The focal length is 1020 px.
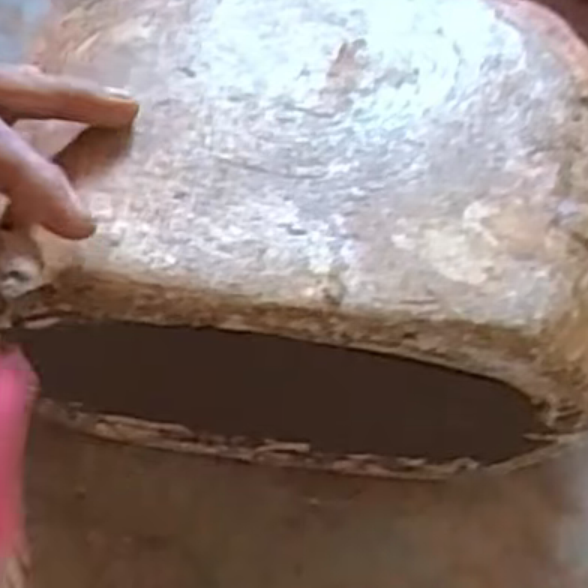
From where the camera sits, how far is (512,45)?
386mm

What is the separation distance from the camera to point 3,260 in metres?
0.340

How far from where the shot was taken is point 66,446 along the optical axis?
42.3 centimetres

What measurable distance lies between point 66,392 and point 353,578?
5.29 inches

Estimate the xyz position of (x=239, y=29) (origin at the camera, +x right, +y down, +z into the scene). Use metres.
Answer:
(-0.021, -0.101, 0.387)

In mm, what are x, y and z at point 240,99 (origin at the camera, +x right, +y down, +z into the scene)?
(-19, -70, 364)

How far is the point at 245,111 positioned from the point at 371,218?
0.208 feet

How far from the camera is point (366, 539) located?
0.416 meters

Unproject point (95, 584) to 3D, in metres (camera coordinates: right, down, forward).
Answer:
(-0.078, 0.113, 0.403)

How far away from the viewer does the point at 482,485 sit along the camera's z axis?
1.386ft

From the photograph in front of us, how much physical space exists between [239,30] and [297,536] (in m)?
0.201

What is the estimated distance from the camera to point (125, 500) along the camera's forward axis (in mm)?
417

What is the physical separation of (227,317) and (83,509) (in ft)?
0.444

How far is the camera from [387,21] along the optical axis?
0.390 m

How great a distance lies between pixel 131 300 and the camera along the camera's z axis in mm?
322

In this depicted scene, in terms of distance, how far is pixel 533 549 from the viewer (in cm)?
41.6

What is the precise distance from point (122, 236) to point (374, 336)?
87 mm
